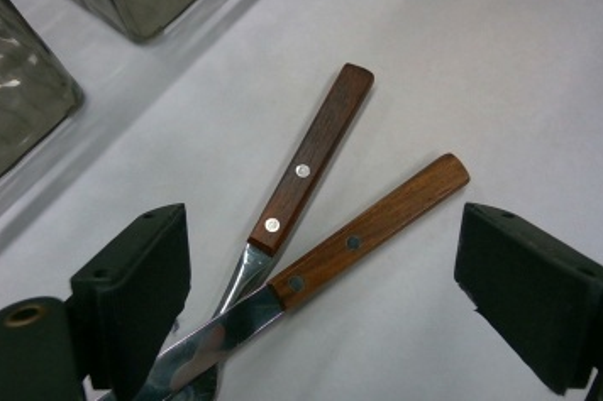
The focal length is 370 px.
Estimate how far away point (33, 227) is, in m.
0.155
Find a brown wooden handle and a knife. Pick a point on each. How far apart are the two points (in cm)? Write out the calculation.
Brown wooden handle: at (353, 83), depth ≈ 17.1 cm
Knife: at (210, 344), depth ≈ 13.6 cm
Gap in the image plane ≈ 12.2 cm
Depth gap = 17.1 − 13.6 = 3.5 cm
Distance = √(gap in the image plane² + depth gap²) = √(12.2² + 3.5²) = 12.7 cm
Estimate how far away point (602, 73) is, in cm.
18.7
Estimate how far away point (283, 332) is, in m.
0.144
